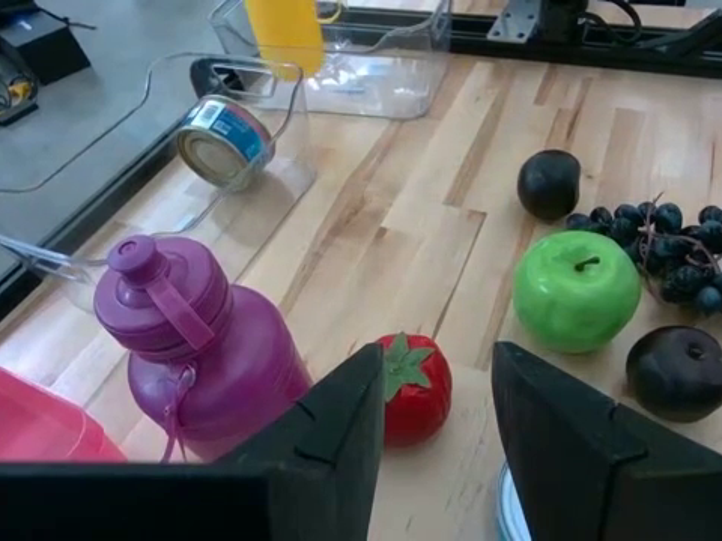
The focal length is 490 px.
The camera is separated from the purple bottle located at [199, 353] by 190 millimeters.
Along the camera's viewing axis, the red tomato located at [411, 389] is 272 millimeters out.
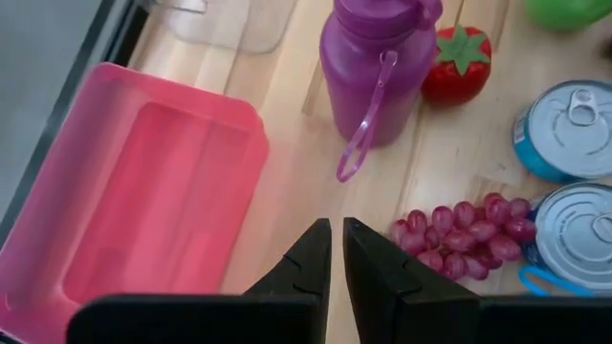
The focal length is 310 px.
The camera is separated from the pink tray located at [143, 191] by 341 millimeters.
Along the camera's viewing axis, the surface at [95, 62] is 371 millimeters out.
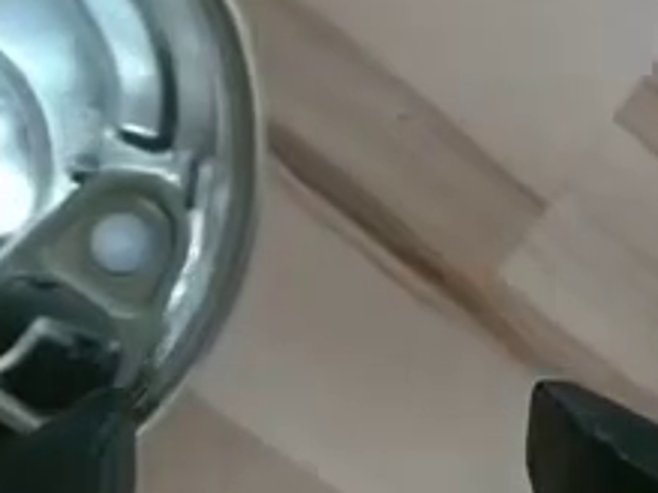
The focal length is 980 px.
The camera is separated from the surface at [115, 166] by 144 millimeters.
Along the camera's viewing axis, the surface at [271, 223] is 156 millimeters out.
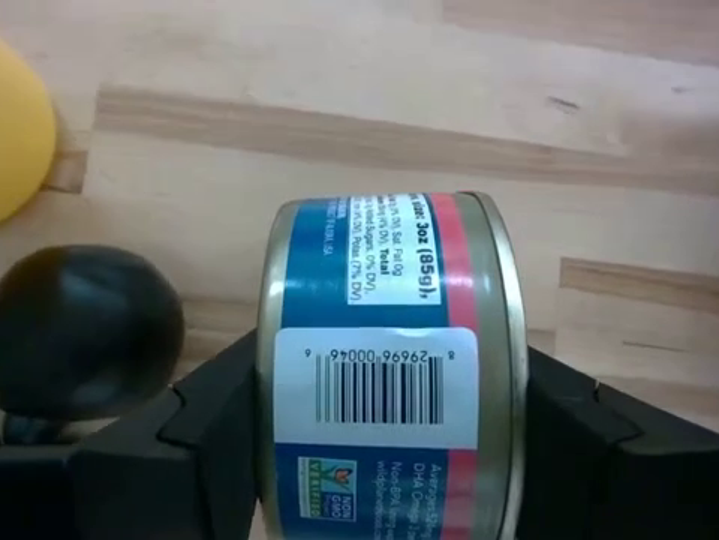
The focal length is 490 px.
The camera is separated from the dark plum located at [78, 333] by 125 millimeters.
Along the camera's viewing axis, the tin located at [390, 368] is 80 millimeters out.
